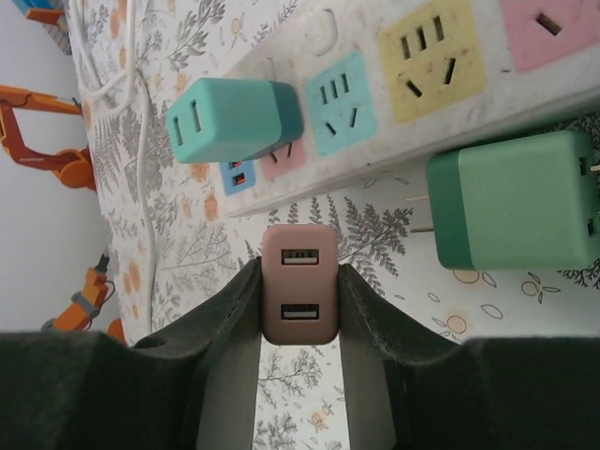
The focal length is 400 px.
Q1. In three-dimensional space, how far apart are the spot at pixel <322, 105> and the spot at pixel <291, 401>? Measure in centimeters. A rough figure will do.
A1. The distance from the spot at pixel <322, 105> to the spot at pixel <291, 401> is 20 centimeters.

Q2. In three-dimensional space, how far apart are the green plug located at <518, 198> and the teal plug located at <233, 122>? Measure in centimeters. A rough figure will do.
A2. The distance from the green plug located at <518, 198> to the teal plug located at <233, 122> is 10 centimeters.

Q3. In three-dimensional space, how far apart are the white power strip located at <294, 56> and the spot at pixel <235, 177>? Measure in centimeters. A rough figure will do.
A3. The distance from the white power strip located at <294, 56> to the spot at pixel <235, 177> is 8 centimeters.

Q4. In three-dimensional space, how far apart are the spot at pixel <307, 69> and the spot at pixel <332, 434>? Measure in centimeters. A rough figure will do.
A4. The distance from the spot at pixel <307, 69> to the spot at pixel <332, 434> is 14 centimeters.

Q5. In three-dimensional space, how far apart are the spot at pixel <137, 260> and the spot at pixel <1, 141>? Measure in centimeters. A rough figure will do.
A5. The distance from the spot at pixel <137, 260> to the spot at pixel <1, 141> is 29 centimeters.

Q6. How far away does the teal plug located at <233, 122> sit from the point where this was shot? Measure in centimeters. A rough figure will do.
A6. Seen from the camera, the teal plug located at <233, 122> lies at a depth of 15 centimeters.

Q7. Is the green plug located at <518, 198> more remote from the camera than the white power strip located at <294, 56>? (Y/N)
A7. N

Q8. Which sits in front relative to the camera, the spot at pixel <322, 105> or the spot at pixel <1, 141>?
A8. The spot at pixel <322, 105> and the spot at pixel <1, 141> differ in depth, and the closer of them is the spot at pixel <322, 105>.

